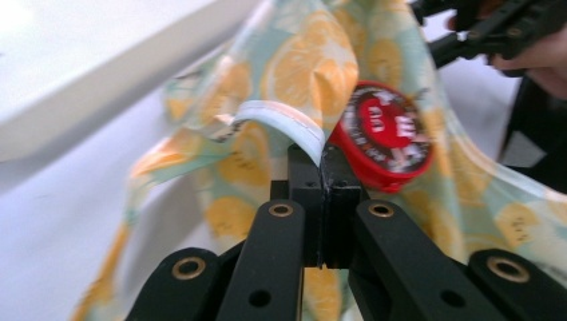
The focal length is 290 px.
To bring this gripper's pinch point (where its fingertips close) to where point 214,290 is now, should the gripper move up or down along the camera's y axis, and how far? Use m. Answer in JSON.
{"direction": "down", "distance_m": 0.019}

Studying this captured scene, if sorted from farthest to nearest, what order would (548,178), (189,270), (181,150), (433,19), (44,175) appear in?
1. (433,19)
2. (548,178)
3. (44,175)
4. (181,150)
5. (189,270)

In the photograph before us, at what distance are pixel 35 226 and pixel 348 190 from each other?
0.167 m

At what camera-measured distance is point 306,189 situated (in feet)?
0.282

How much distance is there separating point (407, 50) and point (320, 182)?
4.86 inches

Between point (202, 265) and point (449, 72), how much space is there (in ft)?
1.261

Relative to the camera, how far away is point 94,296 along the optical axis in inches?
5.78

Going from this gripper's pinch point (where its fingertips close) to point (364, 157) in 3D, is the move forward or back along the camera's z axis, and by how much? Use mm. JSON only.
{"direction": "forward", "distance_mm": 36}

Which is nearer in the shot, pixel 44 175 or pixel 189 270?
pixel 189 270

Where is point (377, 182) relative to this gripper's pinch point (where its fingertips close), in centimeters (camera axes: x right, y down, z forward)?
(4.0, 0.5, 4.1)

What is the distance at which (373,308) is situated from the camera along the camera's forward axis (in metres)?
0.067

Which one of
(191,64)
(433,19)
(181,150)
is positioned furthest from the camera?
(433,19)

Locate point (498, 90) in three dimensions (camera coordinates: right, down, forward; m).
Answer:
(0.275, -0.089, 0.365)

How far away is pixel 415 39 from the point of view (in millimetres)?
169

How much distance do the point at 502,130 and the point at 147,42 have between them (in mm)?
374

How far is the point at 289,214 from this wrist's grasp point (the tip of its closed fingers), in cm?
4.0

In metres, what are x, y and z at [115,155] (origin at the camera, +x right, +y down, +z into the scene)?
(-0.105, -0.003, 0.182)

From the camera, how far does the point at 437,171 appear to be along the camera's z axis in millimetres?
168

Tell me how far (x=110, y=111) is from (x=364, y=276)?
0.628ft

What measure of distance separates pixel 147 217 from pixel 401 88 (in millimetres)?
171

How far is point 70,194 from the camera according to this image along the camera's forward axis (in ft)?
0.538

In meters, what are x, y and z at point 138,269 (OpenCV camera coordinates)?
(-0.080, 0.061, 0.159)

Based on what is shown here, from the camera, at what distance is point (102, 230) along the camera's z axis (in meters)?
0.162

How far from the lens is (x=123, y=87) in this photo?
0.636 feet

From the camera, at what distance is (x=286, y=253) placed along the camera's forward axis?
0.061m

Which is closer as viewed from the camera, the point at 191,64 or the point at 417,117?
the point at 417,117

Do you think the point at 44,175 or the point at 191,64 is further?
the point at 191,64
